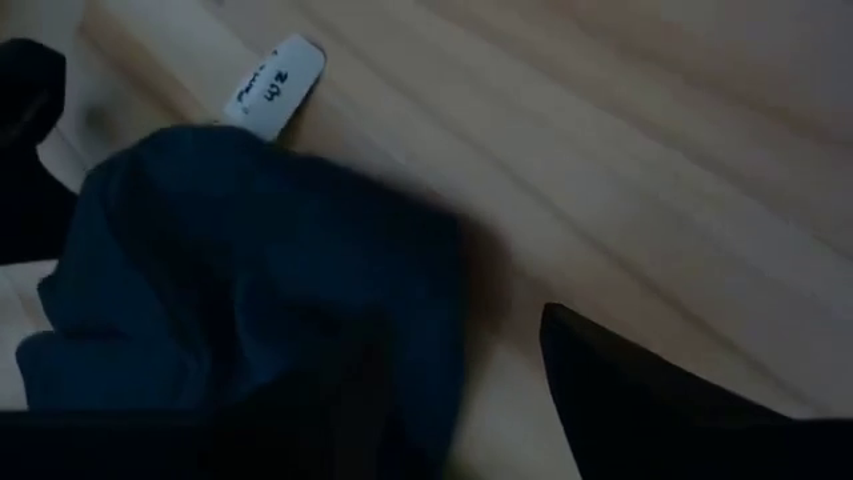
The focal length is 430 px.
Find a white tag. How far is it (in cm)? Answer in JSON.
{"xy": [273, 88], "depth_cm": 19.6}
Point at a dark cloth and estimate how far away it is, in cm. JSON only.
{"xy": [211, 227], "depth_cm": 19.8}
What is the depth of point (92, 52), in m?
0.286
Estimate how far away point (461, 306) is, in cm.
16.1
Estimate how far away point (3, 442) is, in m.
0.035
